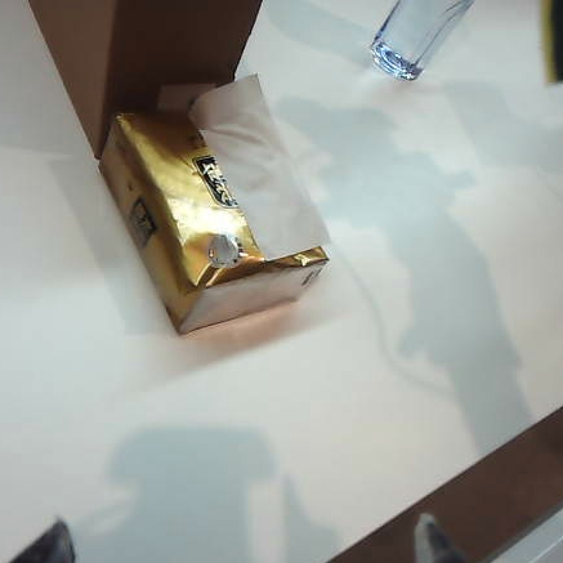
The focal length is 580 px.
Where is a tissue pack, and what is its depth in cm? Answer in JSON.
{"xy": [210, 273], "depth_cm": 34.3}
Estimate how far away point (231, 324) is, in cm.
39.9
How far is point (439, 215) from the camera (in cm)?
54.3
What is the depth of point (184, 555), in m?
0.32
